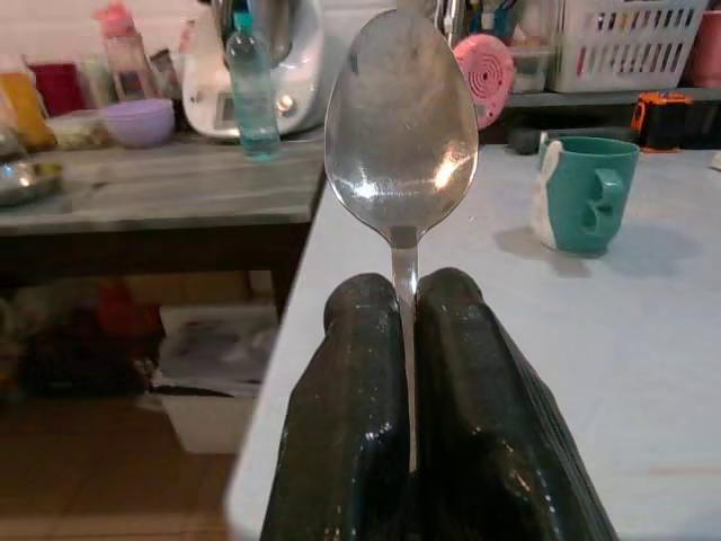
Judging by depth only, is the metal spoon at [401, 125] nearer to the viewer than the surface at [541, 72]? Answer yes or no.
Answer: Yes.
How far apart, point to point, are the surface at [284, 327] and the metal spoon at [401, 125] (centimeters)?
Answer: 23.7 cm.
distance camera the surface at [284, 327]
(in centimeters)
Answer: 33.4 cm.
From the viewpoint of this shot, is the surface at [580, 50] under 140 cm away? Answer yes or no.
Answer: Yes.
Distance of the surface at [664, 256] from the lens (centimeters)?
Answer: 40.7 cm.
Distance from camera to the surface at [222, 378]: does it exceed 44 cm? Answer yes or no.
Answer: Yes.
